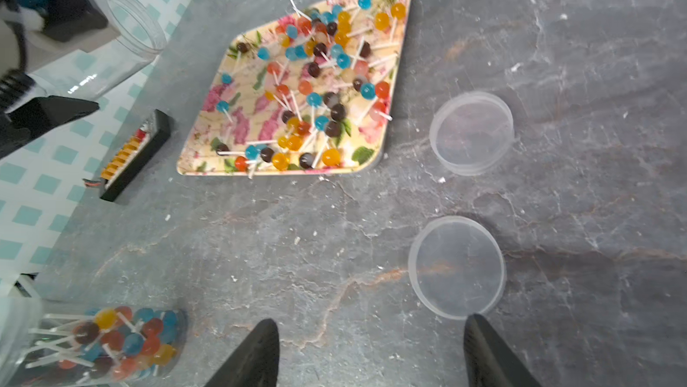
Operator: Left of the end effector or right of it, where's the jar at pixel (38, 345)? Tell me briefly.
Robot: Going by the photo, left.
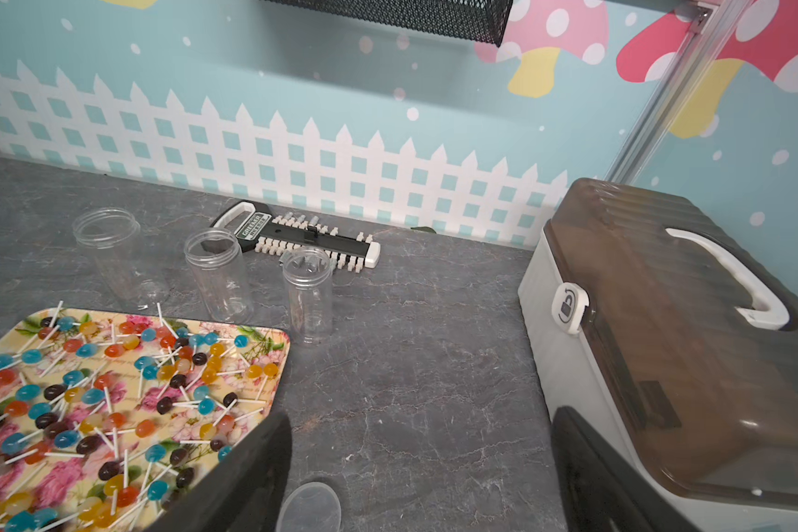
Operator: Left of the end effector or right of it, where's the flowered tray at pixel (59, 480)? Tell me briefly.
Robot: Going by the photo, left.
